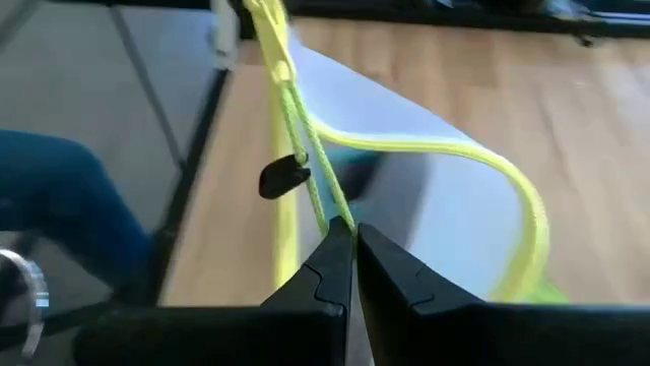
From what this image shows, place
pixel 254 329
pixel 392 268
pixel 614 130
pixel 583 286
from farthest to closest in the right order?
pixel 614 130, pixel 583 286, pixel 392 268, pixel 254 329

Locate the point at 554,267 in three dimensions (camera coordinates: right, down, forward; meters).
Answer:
(0.187, 0.069, 0.264)

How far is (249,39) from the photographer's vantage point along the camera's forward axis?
15.03 inches

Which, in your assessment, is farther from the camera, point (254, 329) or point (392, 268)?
point (392, 268)

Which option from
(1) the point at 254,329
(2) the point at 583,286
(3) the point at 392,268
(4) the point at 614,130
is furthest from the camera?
(4) the point at 614,130

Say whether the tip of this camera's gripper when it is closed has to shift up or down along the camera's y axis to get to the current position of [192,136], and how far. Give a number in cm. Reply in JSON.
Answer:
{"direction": "up", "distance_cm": 6.4}

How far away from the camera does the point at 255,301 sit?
245 mm

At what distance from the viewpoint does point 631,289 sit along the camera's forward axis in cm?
25.7

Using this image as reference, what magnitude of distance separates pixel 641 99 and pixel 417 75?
0.244 m

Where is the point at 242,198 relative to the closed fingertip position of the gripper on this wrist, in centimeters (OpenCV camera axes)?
(-8.2, -0.5, 17.5)

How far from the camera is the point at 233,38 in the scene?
0.379 metres

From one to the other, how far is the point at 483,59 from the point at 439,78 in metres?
0.067

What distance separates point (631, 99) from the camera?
0.354 m

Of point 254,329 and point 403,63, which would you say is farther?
point 403,63

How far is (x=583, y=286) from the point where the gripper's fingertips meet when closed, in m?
0.253

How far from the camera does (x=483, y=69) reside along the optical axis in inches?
14.58

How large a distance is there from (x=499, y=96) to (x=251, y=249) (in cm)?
30.2

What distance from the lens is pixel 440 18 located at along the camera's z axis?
0.404 meters

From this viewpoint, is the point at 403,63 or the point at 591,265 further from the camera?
the point at 403,63

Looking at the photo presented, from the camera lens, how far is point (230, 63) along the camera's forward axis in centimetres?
36.2

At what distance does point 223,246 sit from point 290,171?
0.173m

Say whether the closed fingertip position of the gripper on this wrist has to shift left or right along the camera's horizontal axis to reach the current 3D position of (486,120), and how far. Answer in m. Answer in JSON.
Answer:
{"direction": "right", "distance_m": 0.157}

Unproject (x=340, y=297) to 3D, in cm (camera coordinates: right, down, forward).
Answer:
(0.3, 2.1, 6.0)

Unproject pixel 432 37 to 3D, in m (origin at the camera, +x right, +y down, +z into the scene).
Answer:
(0.131, -0.177, 0.394)

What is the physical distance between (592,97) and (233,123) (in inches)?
15.22

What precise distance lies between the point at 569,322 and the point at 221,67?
1.247 ft

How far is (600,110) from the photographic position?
0.346 metres
